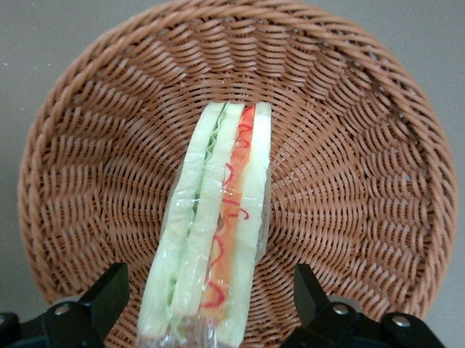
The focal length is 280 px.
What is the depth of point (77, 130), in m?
0.199
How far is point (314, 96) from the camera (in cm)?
21.0
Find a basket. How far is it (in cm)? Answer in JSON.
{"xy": [363, 181], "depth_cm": 22.3}
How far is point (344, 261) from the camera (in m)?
0.232
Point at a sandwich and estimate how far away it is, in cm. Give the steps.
Position in the image: (218, 232)
Opposite edges: (164, 216), (261, 236)
Size in the image = √((261 − 164)² + (236 − 216)²) = 99 px
Real size ≈ 5.1 cm
Distance from the camera = focal length × real size ÷ size in the image = 280 × 5.1 ÷ 99 = 14.4 cm
